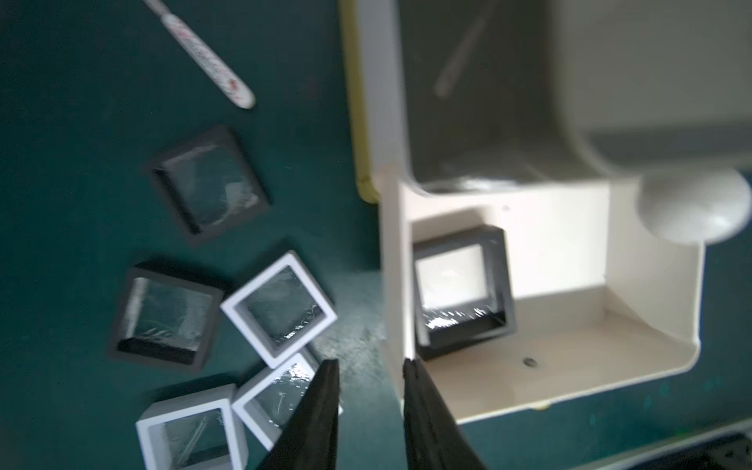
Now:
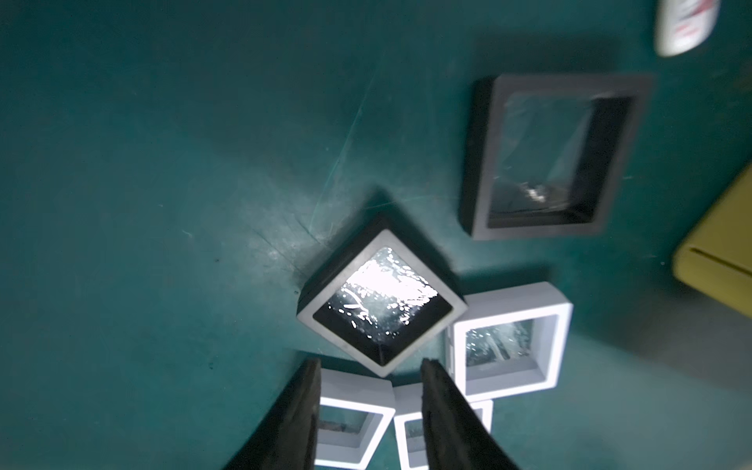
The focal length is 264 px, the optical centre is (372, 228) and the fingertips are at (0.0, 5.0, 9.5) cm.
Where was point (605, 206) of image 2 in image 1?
[277, 189]
